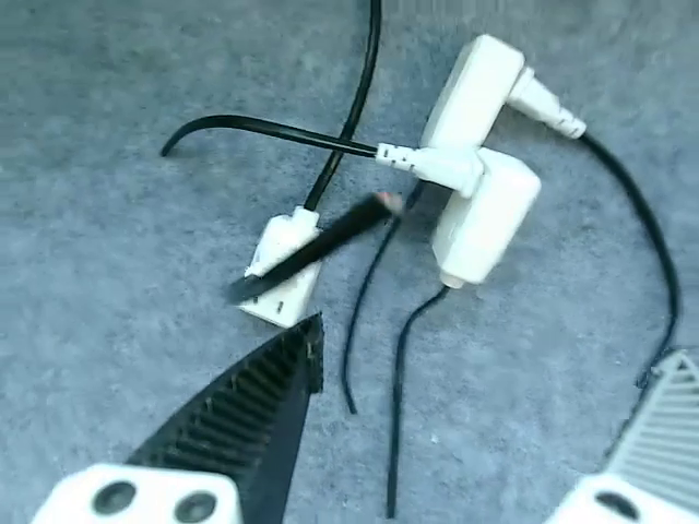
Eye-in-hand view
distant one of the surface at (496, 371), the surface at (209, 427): The surface at (496, 371).
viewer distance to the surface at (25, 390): 0.29m.
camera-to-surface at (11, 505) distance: 0.30m.
